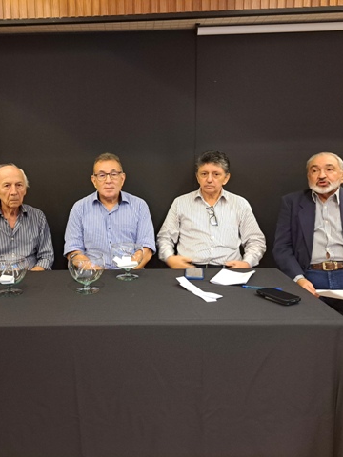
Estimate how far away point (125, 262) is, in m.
1.907
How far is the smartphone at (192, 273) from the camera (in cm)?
196.2
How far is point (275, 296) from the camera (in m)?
1.576
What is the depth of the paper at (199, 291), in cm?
167.9
